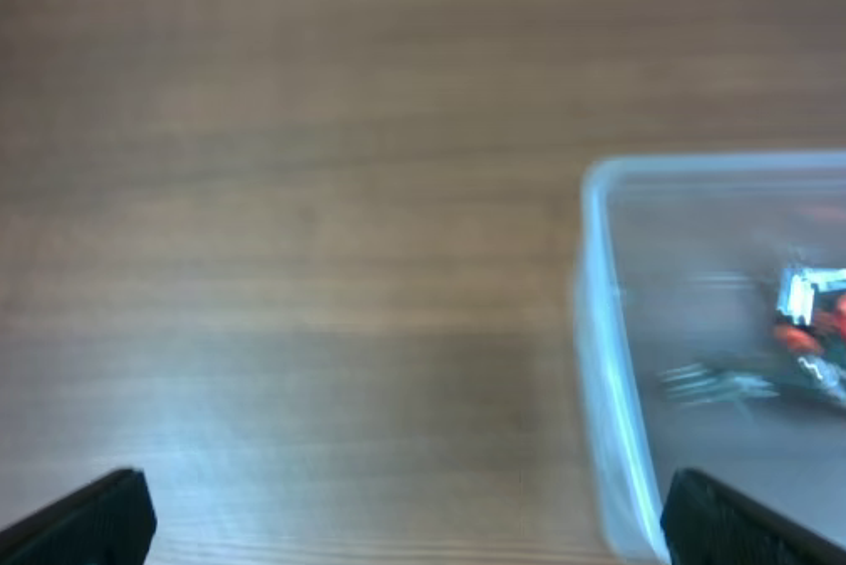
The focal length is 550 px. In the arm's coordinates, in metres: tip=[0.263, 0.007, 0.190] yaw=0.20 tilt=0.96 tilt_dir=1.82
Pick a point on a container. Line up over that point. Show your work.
Container: at (704, 223)
Going straight down, the gripper lands at: (436, 563)
Offset right in the picture ~ 0.147 m
Offset up in the picture ~ 0.162 m
Picture right, in the arm's axes = (cos(yaw), sin(yaw)) = (cos(0.20), sin(0.20)) = (0.980, 0.199)
Picture up, in the arm's axes = (-sin(yaw), cos(yaw)) = (-0.199, 0.980)
Move = offset right * picture right + offset up * picture up = 0.147 * (0.980, 0.199) + 0.162 * (-0.199, 0.980) = (0.112, 0.188) m
Goal = tip + move = (0.263, 0.007) + (0.112, 0.188) = (0.375, 0.195) m
Length of the move = sqrt(0.112**2 + 0.188**2) = 0.219 m
Lined up already (within 0.02 m)? 0.219 >= 0.02, so no
